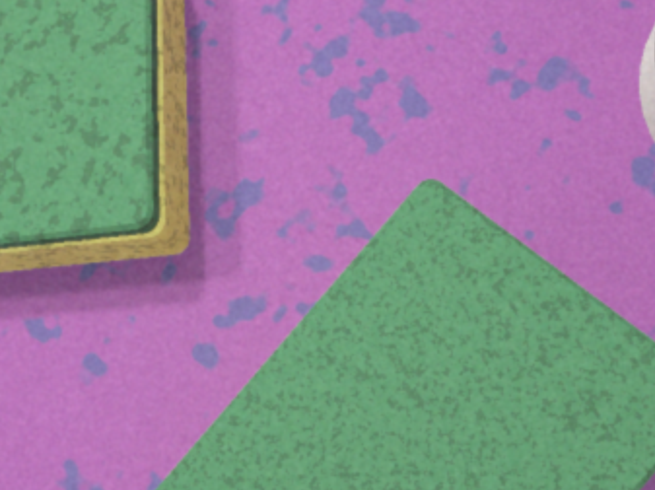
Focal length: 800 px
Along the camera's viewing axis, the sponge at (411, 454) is 0.13 m out.
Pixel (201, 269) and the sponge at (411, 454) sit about 0.08 m from each other.
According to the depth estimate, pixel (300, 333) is 0.14 m from the camera.
